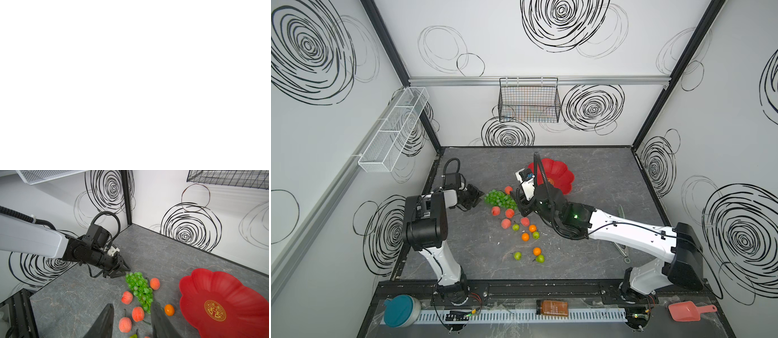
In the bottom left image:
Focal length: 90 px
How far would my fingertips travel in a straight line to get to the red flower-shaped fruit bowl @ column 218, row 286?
Around 16.8 in
